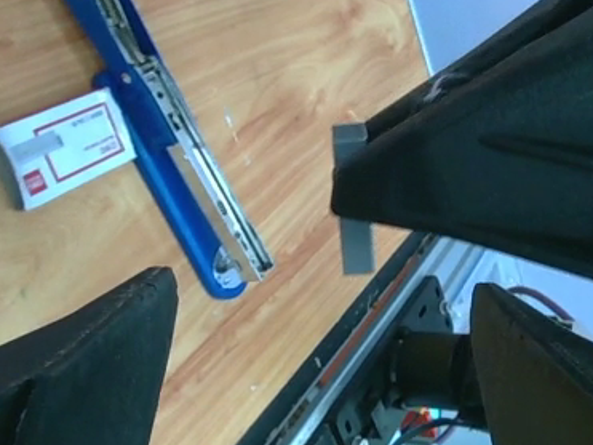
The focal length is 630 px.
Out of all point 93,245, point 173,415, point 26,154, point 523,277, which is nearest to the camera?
point 26,154

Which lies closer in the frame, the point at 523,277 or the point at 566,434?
the point at 566,434

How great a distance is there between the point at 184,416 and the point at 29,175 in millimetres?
164

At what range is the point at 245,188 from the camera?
1.355 feet

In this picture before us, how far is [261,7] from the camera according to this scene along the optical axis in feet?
1.43

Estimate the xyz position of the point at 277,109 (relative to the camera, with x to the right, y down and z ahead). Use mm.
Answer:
(-13, -80, 443)

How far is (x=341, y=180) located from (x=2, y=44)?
0.23 meters

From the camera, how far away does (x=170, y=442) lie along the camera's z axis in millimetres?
354

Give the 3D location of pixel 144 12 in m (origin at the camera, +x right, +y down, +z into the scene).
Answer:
(-0.087, -0.120, 0.357)

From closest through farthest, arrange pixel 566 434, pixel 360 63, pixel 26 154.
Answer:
1. pixel 566 434
2. pixel 26 154
3. pixel 360 63

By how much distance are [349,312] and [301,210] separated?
0.10m

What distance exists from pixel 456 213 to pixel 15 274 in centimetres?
22.8

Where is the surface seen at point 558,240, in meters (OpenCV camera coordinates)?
(0.057, 0.004, 0.133)

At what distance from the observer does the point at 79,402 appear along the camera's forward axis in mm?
95

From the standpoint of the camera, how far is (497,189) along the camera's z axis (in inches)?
5.17

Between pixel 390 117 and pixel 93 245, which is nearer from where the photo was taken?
pixel 390 117

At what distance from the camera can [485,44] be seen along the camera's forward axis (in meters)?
0.14

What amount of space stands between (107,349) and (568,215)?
96mm

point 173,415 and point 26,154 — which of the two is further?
point 173,415

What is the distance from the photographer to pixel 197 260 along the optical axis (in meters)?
0.37

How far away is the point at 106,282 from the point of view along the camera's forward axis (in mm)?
329

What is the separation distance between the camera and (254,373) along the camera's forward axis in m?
0.41
